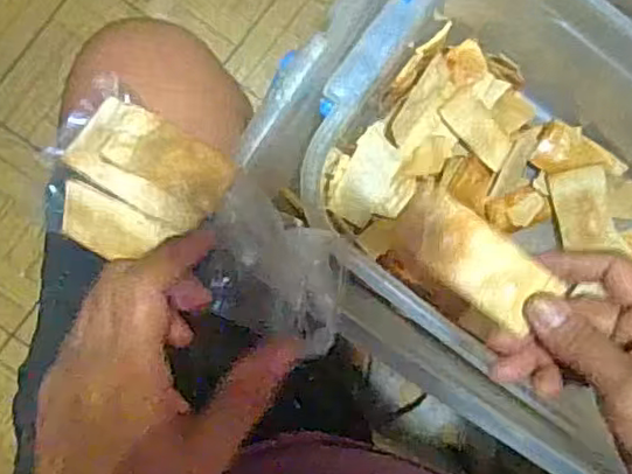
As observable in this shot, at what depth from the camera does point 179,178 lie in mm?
395

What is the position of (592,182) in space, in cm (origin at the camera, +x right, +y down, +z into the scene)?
(23.8, -4.7, 61.6)

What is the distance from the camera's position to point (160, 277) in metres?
0.29

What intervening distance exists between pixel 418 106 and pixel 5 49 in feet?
1.98

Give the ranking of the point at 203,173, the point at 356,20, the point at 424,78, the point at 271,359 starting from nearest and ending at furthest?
1. the point at 271,359
2. the point at 203,173
3. the point at 356,20
4. the point at 424,78

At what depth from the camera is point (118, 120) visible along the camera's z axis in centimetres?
40.4

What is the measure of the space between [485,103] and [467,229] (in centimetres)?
29.9

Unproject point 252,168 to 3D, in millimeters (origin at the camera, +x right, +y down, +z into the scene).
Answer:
(-36, -39, 415)

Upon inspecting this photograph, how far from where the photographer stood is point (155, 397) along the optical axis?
28.7 centimetres

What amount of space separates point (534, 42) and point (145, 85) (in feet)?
1.16

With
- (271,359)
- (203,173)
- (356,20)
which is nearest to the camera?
(271,359)

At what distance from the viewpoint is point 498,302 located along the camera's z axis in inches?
13.69

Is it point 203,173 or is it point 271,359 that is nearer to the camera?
point 271,359

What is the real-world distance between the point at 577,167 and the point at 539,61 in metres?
0.10

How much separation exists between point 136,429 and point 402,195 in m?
0.37

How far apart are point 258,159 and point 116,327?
0.528 ft

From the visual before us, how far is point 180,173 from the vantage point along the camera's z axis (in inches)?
15.55

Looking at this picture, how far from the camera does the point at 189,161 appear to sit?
396mm

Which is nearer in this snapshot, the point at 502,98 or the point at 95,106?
the point at 95,106

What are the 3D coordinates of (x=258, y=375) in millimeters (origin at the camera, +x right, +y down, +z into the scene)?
(-25, 60, 313)

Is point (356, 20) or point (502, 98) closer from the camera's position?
point (356, 20)

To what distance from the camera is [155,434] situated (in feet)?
0.94

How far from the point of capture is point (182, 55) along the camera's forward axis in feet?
1.52
